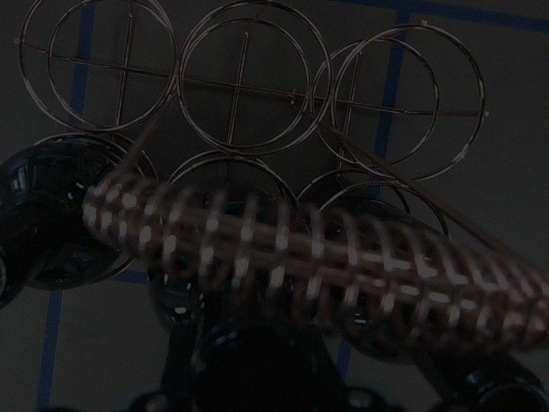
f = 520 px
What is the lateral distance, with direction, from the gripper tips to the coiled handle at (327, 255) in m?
Right by 0.007 m.
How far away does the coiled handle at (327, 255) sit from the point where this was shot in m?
0.079 m.
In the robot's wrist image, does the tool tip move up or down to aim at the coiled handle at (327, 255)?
Up.
